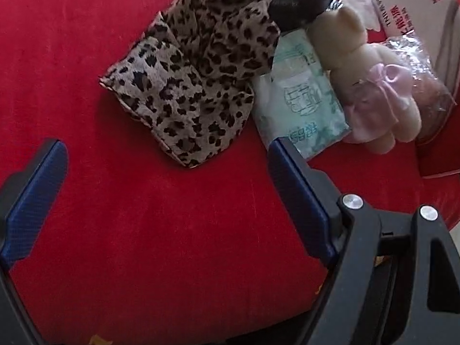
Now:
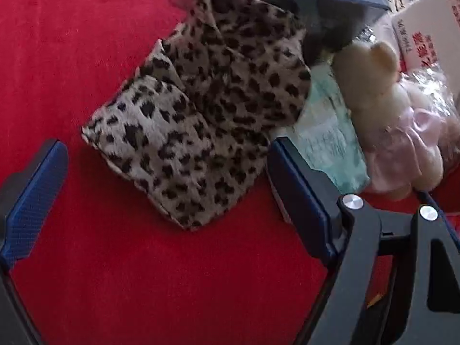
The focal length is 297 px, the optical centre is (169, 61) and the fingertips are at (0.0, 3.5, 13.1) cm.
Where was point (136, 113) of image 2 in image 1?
[142, 64]
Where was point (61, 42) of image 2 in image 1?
[83, 19]
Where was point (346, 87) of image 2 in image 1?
[319, 47]
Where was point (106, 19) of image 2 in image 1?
[119, 1]
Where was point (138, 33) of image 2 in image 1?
[144, 11]
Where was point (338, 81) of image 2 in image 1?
[312, 43]
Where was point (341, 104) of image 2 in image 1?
[315, 62]
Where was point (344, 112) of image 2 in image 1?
[318, 68]
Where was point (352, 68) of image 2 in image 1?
[322, 30]
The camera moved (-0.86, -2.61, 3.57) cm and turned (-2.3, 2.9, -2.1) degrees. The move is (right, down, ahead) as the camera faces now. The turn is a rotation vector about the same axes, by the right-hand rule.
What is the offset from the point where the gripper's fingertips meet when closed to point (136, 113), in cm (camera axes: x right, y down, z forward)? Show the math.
Match in image 1: (142, 64)
Lens distortion: small
Corrected for the turn = (142, 64) rotated by (2.3, -2.9, 2.1) degrees = (127, 51)
Disparity in y = 51 − 113 = -62 px
Pixels from centre = 51 − 61 = -10 px
Depth = (focal length × move down − pixels from centre × move ahead) ÷ disparity = (297 × (-2.61) − (-10) × 3.57) ÷ (-62) = (-775.17 − (-35.7)) ÷ (-62) = -739.47 ÷ (-62) = 11.9 cm
Right of the camera = (x − centre x) × depth ÷ focal length = (136 − 169) × 11.9 ÷ 297 = -1.3 cm
Down from the camera = (y − centre y) × depth ÷ focal length = (113 − 61) × 11.9 ÷ 297 = 2.1 cm
Offset = (right, down, depth) − fingertips = (-1.3, 2.1, 11.9) − (0.0, 3.5, 13.1) = (-1.3, -1.4, -1.2) cm
Would the fingertips close on that exact spot? maybe
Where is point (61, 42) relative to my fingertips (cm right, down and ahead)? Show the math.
Match in image 1: (83, 19)
Lens distortion: small
Corrected for the turn = (83, 19) rotated by (2.3, -2.9, 2.1) degrees = (68, 2)
Disparity in y = 2 − 42 = -40 px
Pixels from centre = 2 − 61 = -59 px
Depth = (focal length × move down − pixels from centre × move ahead) ÷ disparity = (297 × (-2.61) − (-59) × 3.57) ÷ (-40) = (-775.17 − (-210.63)) ÷ (-40) = -564.54 ÷ (-40) = 14.1 cm
Right of the camera ≈ -5.4 cm
Down from the camera ≈ -0.9 cm
Offset = (right, down, depth) − fingertips = (-5.4, -0.9, 14.1) − (0.0, 3.5, 13.1) = (-5.4, -4.4, 1.0) cm
Would the fingertips close on that exact spot? no
